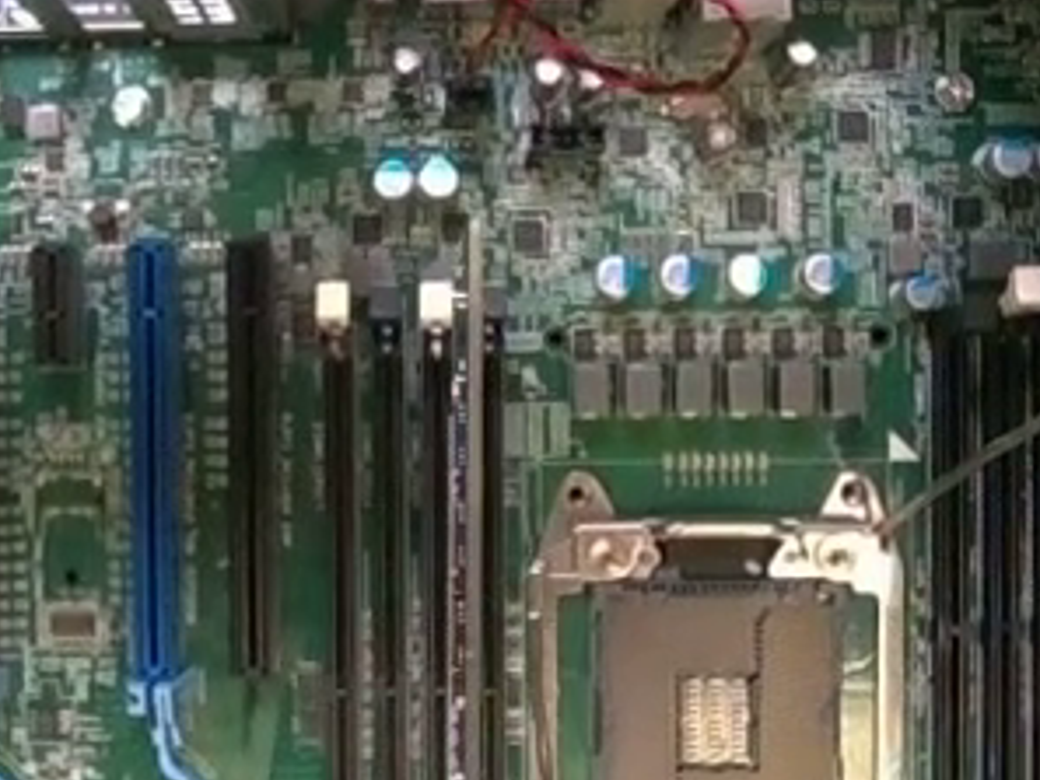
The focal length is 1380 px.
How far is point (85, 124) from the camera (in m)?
0.293
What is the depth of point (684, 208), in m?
0.287
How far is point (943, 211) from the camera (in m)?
0.284
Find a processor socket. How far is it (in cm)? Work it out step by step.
Location: (712, 704)
Edges: (534, 699), (901, 699)
Size in pixels = 901 - 534 = 367 px
Actual size ≈ 7.6 cm
Distance = focal length * actual size / size in pixels = 1380 * 7.6 / 367 = 28.6 cm
